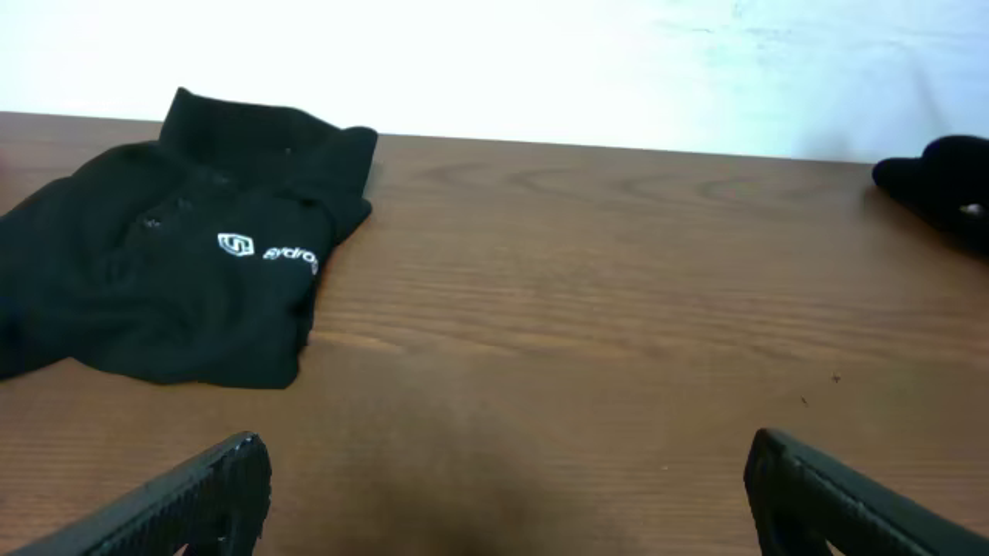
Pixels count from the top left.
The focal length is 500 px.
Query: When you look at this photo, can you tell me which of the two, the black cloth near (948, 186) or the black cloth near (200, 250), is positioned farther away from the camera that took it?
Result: Probably the black cloth near (948, 186).
